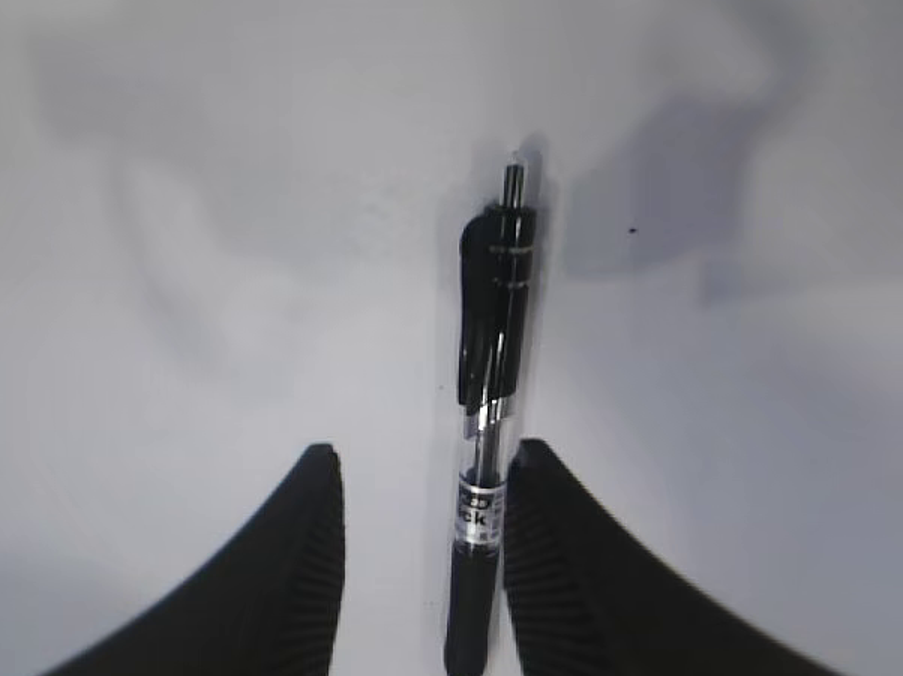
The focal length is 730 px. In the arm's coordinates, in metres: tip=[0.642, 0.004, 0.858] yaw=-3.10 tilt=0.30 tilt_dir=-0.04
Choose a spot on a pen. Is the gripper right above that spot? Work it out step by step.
Pen: pixel (498, 236)
Spot straight below the gripper: (479, 338)
Offset right in the image ≈ 0.003 m
Offset up in the image ≈ 0.024 m
Image right, in the arm's axes = (cos(yaw), sin(yaw)) = (cos(-3.10), sin(-3.10)) = (-0.999, -0.042)
Image up, in the arm's axes = (-sin(yaw), cos(yaw)) = (0.042, -0.999)
Move = offset right × image right + offset up × image up = 0.003 × (-0.999, -0.042) + 0.024 × (0.042, -0.999) = (-0.002, -0.024) m
Target = tip + move = (0.642, 0.004) + (-0.002, -0.024) = (0.640, -0.020) m
Distance to move = √((-0.002)² + (-0.024)²) = 0.024 m
Lined up (within 0.02 m)? 0.024 ≥ 0.02, so no
